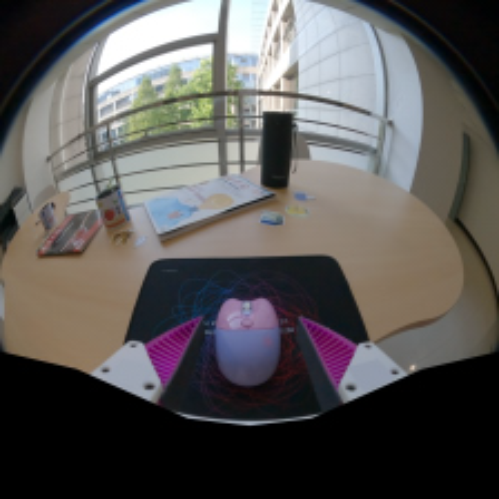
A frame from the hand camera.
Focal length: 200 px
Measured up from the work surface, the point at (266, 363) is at 3.5 cm.
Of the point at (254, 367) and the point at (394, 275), the point at (394, 275) is lower.
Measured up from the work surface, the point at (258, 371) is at 3.2 cm.
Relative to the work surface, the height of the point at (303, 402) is 0.0 cm.
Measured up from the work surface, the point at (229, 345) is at 4.3 cm.
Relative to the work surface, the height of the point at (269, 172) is 4.4 cm.
